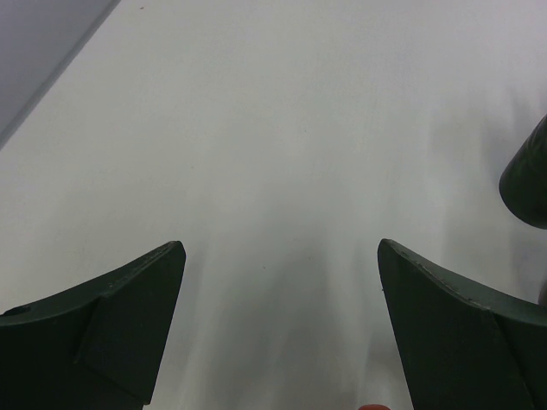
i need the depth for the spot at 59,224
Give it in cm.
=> About 21.0 centimetres.
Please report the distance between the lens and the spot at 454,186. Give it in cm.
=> About 22.1 centimetres.
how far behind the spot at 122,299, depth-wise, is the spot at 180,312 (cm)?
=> About 9.3 centimetres.
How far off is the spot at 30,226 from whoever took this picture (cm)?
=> About 20.9 centimetres.
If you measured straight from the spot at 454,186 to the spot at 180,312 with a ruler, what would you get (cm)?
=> About 18.9 centimetres.
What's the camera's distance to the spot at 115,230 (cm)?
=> About 20.8 centimetres.
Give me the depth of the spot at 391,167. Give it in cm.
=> About 22.8 centimetres.
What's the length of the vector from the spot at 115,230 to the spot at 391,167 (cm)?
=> About 18.4 centimetres.
